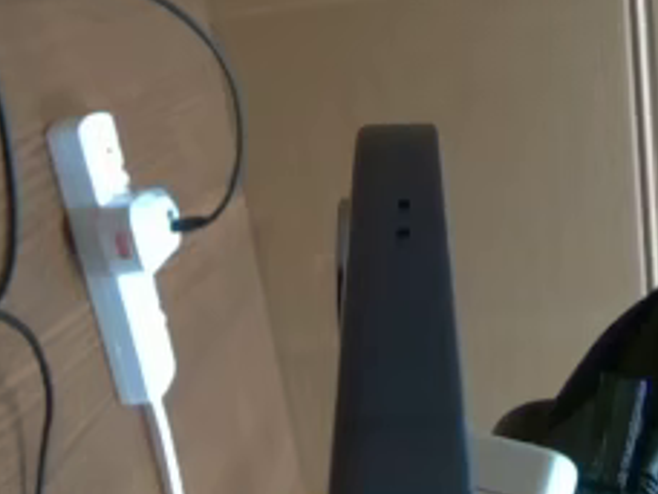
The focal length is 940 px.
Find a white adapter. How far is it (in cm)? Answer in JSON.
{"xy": [125, 238], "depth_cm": 61.3}
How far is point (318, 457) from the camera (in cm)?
112.9
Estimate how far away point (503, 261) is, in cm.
102.7
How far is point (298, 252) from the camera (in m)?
1.05
